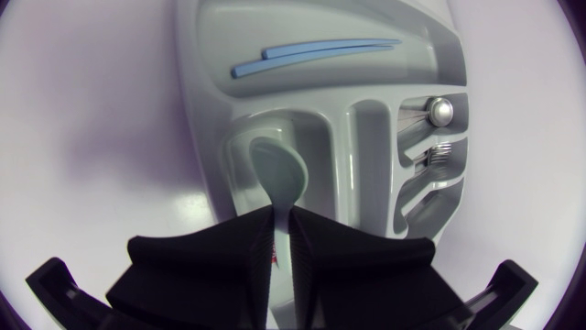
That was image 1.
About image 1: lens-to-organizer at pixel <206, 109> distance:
3.3 in
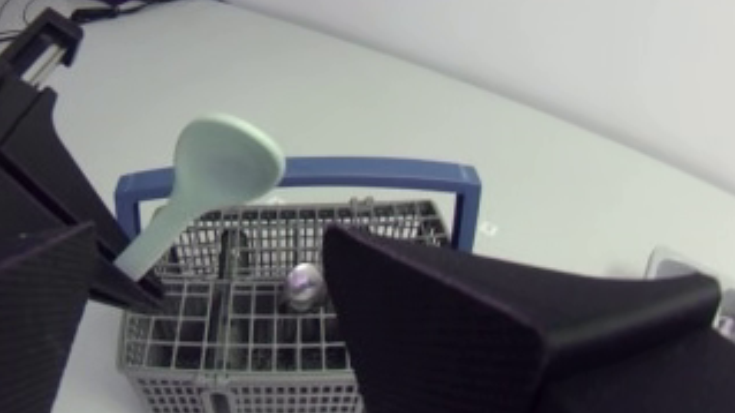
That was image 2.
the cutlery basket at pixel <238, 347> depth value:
12.0 in
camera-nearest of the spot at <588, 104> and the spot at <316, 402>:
the spot at <316, 402>
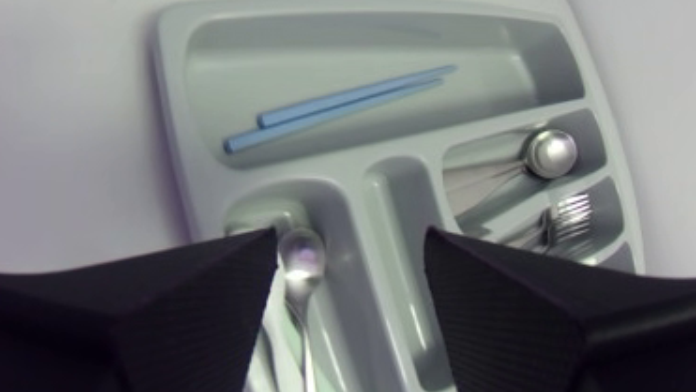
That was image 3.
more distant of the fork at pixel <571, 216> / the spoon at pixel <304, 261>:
the fork
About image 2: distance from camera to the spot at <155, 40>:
33.3 in
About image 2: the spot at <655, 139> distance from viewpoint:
26.6 in
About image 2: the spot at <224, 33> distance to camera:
34.4 in
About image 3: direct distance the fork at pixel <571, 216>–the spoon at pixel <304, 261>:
10.3 in
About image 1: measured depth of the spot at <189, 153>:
4.5 in
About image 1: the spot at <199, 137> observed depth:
3.4 in
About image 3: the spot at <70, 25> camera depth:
6.5 in
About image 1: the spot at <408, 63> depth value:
8.0 in
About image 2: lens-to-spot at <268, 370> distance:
11.7 in
